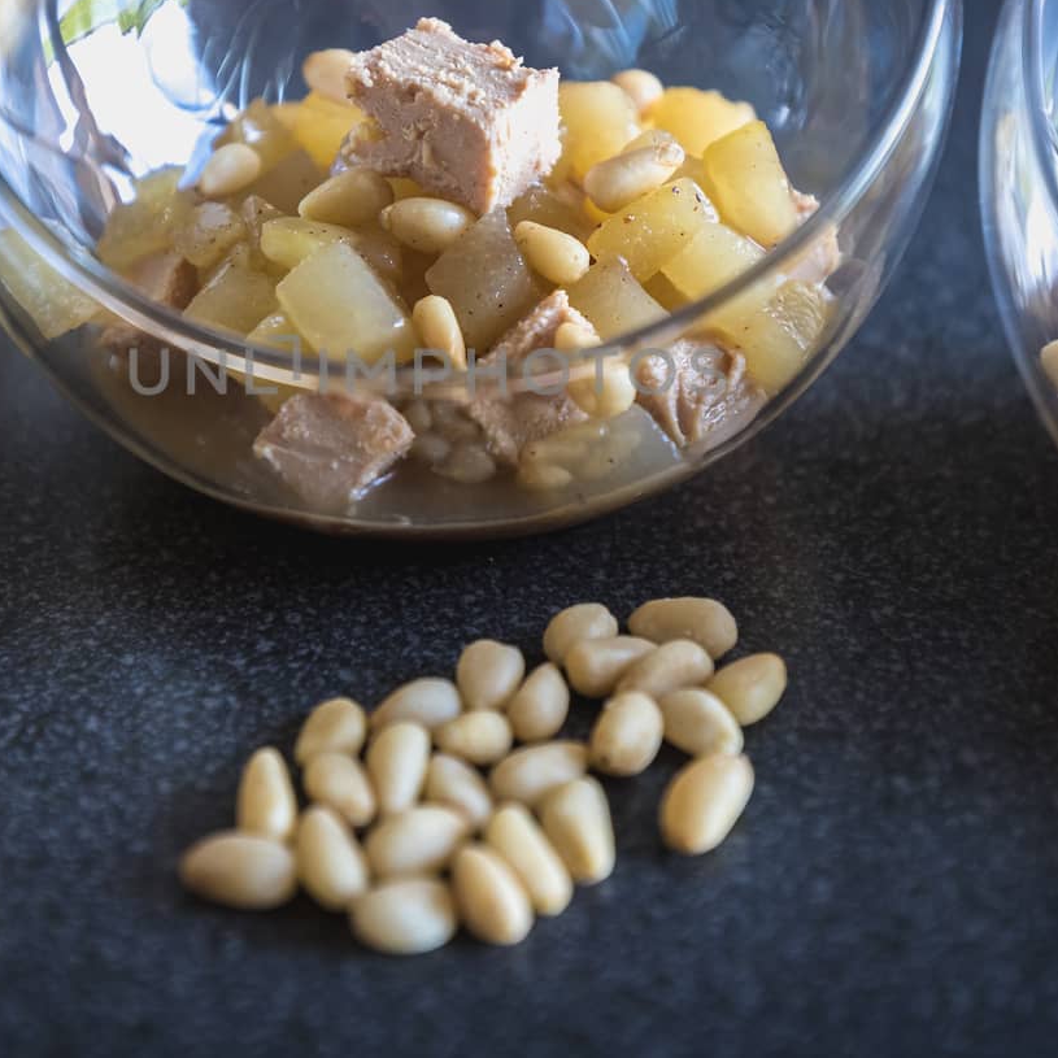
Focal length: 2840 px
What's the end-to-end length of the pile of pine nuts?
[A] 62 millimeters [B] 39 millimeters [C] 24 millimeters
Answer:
[A] 62 millimeters
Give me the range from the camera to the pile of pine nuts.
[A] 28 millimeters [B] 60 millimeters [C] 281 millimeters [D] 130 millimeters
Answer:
[C] 281 millimeters
